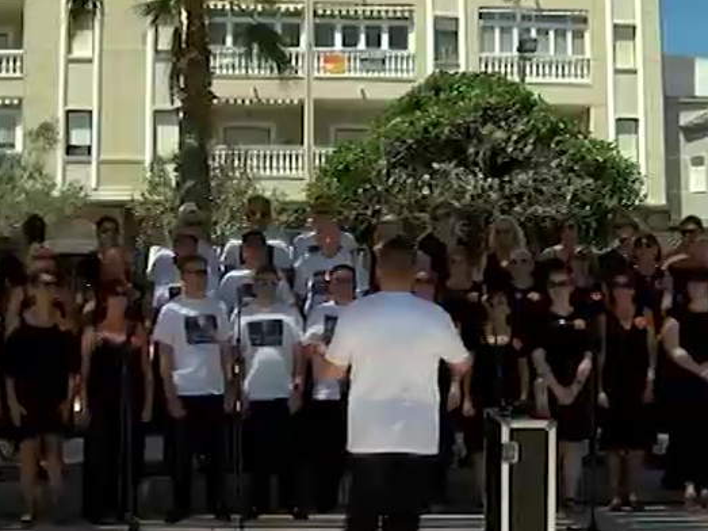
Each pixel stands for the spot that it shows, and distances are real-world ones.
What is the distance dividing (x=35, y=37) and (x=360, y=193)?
622 inches

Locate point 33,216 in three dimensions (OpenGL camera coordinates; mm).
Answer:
(-2361, 364, -10137)

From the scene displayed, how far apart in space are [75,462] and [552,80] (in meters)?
33.4

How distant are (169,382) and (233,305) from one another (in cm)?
69

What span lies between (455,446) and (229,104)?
32421mm

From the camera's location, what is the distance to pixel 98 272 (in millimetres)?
8972

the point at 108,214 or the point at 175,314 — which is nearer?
the point at 175,314

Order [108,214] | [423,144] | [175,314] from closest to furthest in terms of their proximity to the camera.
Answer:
[175,314] < [108,214] < [423,144]

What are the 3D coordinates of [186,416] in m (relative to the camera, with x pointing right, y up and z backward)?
(-1.03, -0.92, -8.43)

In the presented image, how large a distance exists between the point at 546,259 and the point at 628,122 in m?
34.9

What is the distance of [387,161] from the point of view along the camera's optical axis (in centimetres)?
2939

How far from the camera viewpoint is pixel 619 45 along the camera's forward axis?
4275 centimetres

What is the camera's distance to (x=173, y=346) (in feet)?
27.3

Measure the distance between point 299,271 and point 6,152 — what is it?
1168 inches

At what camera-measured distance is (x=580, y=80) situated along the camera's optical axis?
139 feet

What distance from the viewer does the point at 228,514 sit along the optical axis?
8.97 m

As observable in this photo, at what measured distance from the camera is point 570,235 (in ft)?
32.4

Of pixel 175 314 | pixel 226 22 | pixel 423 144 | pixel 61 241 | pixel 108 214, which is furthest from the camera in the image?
pixel 226 22

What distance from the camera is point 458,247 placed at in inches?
368

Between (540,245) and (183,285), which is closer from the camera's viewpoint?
(183,285)

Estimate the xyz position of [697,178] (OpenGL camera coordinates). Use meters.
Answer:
(11.18, 2.84, -45.09)

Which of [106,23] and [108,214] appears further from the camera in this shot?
[106,23]

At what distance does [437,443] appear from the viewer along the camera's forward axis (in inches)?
243
